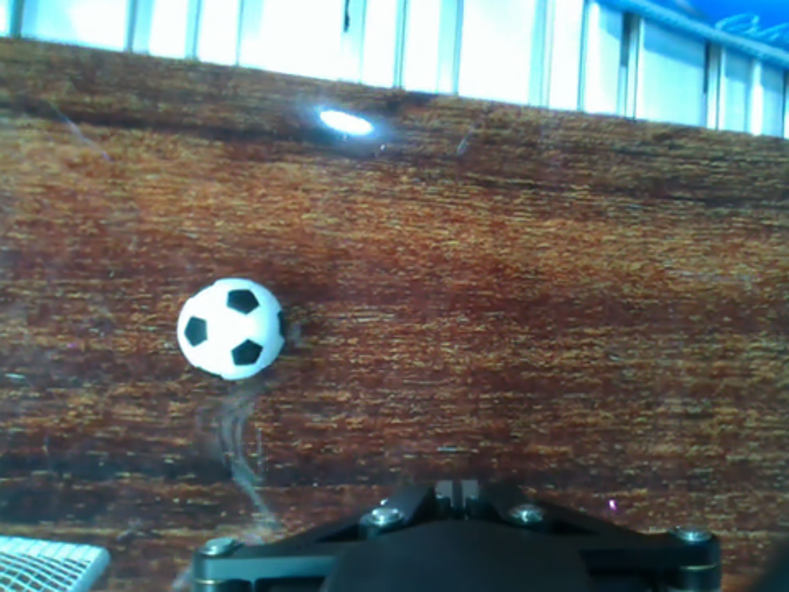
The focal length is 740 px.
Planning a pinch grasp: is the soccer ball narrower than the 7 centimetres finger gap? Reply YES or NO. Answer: YES
